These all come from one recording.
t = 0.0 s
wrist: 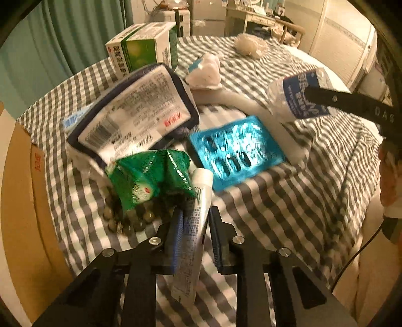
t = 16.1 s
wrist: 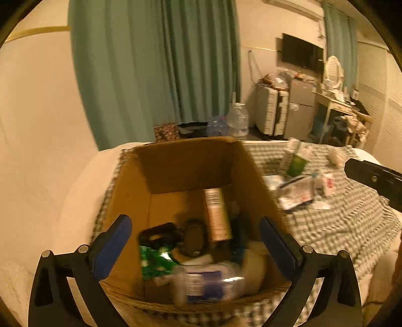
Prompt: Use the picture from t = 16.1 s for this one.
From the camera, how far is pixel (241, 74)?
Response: about 1606 millimeters

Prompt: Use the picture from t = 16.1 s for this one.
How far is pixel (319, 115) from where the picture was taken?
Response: about 1524 millimeters

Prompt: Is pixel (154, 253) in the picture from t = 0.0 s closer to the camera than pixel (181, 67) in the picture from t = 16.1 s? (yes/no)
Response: yes

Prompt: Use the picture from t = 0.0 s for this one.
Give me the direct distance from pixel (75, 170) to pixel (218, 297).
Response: about 194 millimeters

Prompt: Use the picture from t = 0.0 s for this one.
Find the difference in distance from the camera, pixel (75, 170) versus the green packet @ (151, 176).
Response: about 33 millimeters

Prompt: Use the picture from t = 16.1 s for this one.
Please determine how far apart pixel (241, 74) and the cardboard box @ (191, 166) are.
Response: about 1845 millimeters

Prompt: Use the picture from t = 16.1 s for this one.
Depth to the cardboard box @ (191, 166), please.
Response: about 336 millimeters

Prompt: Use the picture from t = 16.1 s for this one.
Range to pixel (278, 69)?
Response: about 1451 millimeters

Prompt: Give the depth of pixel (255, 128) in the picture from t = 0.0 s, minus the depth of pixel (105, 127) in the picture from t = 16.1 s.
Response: -487 millimeters

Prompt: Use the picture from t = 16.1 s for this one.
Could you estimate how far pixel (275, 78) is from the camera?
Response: about 1362 millimeters

